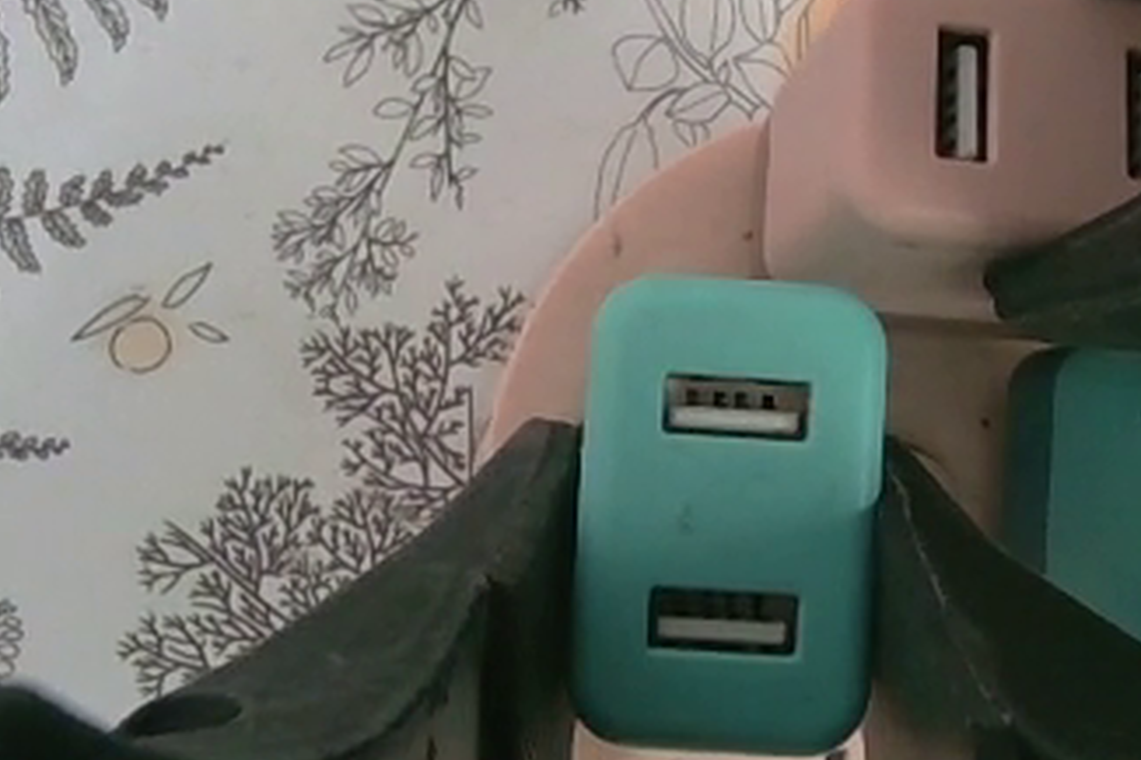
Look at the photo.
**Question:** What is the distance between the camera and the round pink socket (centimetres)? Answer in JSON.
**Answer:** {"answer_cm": 16.4}

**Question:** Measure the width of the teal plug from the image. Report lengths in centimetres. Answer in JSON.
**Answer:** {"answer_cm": 2.5}

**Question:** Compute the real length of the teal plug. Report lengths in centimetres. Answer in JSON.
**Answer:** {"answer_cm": 4.0}

